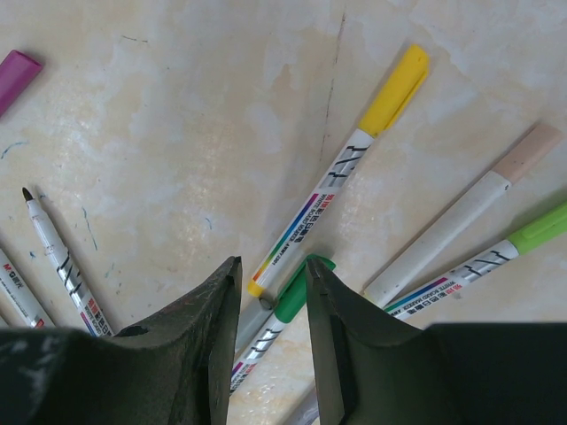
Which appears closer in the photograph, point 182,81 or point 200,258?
point 182,81

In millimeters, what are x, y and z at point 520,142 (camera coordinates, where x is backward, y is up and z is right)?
(-165, 35, 114)

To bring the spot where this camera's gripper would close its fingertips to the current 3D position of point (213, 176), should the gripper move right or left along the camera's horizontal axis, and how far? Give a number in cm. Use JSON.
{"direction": "left", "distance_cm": 3.2}

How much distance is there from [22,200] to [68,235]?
1.17 inches

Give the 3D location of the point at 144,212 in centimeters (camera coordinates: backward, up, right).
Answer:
(-18.4, 0.1, -7.4)

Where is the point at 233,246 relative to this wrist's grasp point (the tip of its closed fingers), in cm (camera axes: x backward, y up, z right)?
(-3.8, 0.3, -2.3)

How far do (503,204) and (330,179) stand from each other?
91mm

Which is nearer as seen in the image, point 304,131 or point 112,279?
point 304,131

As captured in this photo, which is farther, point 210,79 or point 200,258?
point 200,258

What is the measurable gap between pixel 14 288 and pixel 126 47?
143mm

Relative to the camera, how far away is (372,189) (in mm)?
176

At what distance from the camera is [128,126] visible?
0.566 feet

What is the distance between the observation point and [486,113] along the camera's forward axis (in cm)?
16.4

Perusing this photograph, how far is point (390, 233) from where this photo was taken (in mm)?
182

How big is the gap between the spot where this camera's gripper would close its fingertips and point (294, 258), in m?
0.040

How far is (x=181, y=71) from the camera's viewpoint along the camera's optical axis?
0.541 feet

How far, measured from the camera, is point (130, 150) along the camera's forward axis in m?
0.176

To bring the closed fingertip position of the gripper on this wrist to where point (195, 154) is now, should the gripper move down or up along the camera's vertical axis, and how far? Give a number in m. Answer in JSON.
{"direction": "up", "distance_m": 0.051}

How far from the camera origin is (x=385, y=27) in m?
0.157

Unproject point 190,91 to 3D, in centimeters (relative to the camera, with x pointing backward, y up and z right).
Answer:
(-16.7, 6.0, -4.5)

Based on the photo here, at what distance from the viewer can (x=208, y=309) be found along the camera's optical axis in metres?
0.089

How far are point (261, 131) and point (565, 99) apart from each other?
14.4 cm

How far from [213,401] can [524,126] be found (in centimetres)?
17.9

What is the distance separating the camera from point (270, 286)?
19.2 cm

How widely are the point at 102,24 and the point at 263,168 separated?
101mm
